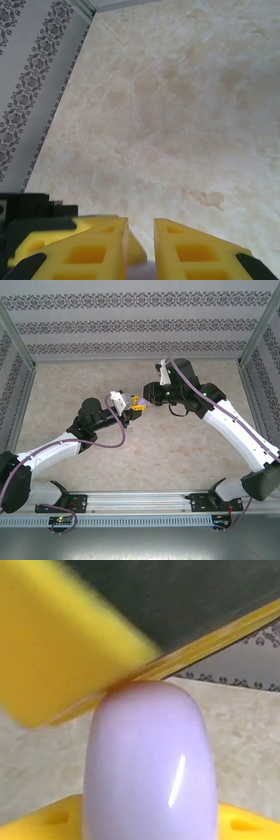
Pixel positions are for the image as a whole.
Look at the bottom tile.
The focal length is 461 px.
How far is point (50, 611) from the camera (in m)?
0.07
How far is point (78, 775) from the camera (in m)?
0.54
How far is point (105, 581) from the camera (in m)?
0.06
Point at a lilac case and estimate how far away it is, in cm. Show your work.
Pixel: (149, 818)
Edges: (83, 807), (217, 807)
Span in the image = 217 − 83 = 134 px
True span ≈ 1.9 cm
Distance = focal length × true span / span in the image = 461 × 1.9 / 134 = 6.5 cm
